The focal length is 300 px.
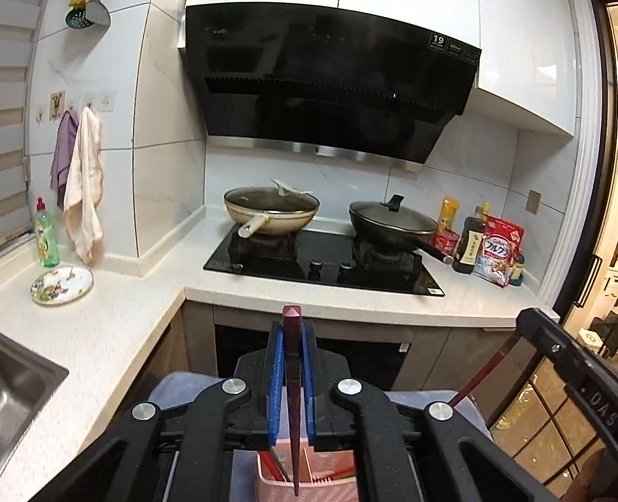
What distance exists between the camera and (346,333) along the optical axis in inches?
31.95

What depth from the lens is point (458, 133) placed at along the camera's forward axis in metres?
1.133

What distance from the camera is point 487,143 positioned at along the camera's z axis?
45.06 inches

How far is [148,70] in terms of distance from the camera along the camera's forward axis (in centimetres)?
57.1

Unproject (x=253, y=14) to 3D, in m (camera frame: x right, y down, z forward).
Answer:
(-0.144, -0.667, 0.620)

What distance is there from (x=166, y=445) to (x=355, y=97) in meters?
1.022

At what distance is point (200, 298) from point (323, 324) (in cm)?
34.5

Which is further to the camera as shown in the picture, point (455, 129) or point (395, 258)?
point (455, 129)

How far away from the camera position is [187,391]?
1.622 feet

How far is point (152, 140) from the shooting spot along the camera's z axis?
697 millimetres

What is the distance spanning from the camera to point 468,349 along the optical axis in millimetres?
852

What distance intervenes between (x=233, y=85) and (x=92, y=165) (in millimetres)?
528

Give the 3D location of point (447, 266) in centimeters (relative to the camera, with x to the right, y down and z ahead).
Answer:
(56.8, 6.4, 110.9)

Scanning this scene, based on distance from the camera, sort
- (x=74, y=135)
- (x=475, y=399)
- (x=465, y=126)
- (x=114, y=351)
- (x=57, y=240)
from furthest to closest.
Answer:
(x=465, y=126) > (x=475, y=399) > (x=57, y=240) > (x=74, y=135) > (x=114, y=351)

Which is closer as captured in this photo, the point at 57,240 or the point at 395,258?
the point at 57,240

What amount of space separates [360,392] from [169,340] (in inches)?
29.25

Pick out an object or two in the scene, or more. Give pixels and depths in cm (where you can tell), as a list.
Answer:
- pink perforated utensil basket (308, 499): 28.5 cm
- patterned plate (61, 284): 59.6 cm
- dark red chopstick (292, 401)

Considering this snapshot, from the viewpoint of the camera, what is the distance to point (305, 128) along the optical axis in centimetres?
103.5
